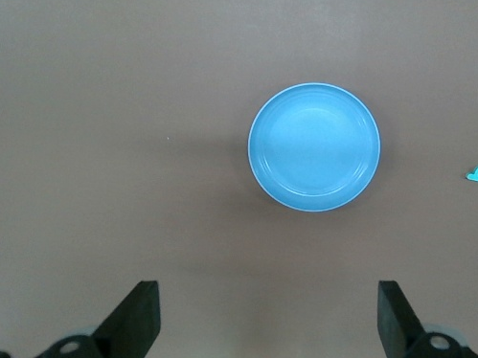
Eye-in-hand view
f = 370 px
(1) Quick one: lateral offset from the jaws to the blue plate at (314, 137), in centimetres?
Solution: right: 4.2
(2) How far ahead, along the approach direction, is the blue plate at (314, 137) from the gripper fingers, in centimetres? Digits only.
Solution: 40.8
